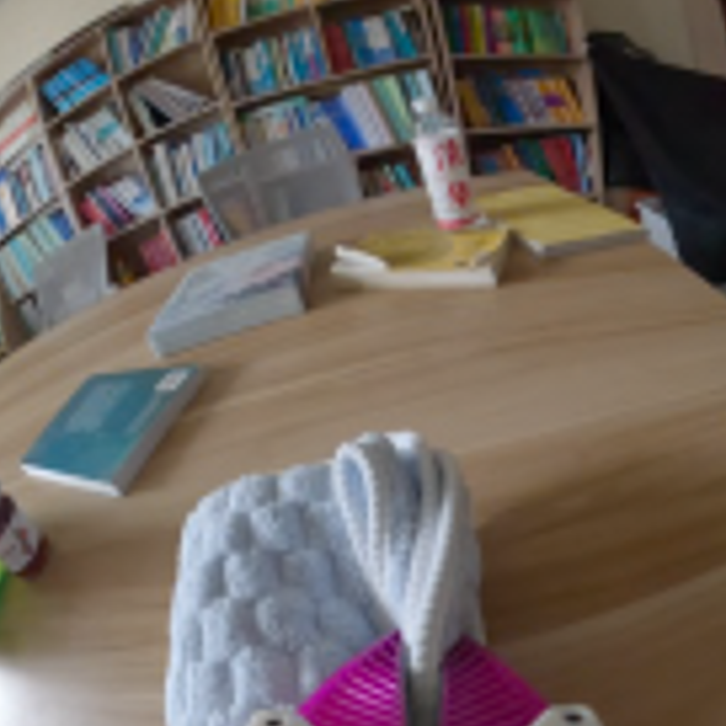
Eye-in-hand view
please estimate depth for the spot at x=141, y=146
(Unit: inches) Just the number. 65.1
How far is the spot at x=72, y=712 from where the picture was taken? (Unit: inches) Just the number. 8.2
Find the distance between the spot at x=349, y=232 and the camera. (Unit: inches) Just the number. 31.4
